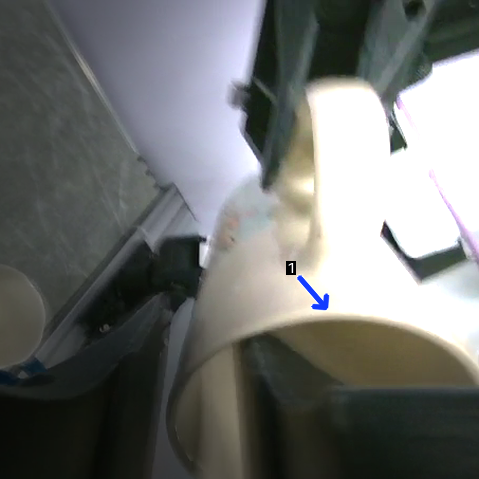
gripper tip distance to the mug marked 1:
2.3 inches
